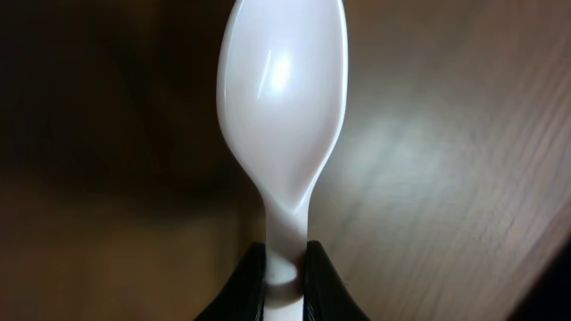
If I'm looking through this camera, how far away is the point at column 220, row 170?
Approximately 0.106 m.
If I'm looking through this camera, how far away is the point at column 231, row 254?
Approximately 0.121 m.
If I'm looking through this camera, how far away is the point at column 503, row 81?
Approximately 0.105 m.
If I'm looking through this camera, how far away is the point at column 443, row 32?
Approximately 0.096 m.
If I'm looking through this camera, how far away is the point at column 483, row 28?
Approximately 0.097 m.
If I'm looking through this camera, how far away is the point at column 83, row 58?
Approximately 0.087 m.
